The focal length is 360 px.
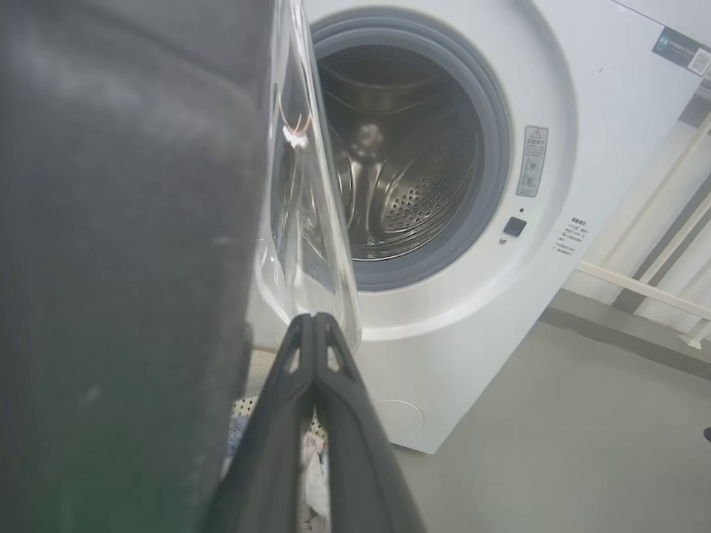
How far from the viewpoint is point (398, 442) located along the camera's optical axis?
672 mm

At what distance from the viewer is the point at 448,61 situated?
1.320ft

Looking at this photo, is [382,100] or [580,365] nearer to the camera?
[382,100]

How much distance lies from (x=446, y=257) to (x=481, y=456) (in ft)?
1.552

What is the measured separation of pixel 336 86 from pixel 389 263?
24.4cm

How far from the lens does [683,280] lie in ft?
4.616

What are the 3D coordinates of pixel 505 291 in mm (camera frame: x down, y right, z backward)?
(33, 202, -522)

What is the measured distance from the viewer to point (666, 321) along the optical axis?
1.556 metres

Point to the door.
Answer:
(72, 260)

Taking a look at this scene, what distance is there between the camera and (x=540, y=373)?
1.098 meters

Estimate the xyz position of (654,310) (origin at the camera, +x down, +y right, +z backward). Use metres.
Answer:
(0.175, 1.190, -1.553)

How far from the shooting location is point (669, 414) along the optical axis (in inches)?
44.73

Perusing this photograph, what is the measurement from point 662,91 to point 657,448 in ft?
3.167

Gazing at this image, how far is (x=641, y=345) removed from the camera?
4.643 feet

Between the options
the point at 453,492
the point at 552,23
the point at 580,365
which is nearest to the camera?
the point at 552,23

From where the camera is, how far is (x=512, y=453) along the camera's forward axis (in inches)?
31.29

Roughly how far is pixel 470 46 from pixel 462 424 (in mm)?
716

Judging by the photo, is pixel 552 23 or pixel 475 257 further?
pixel 475 257
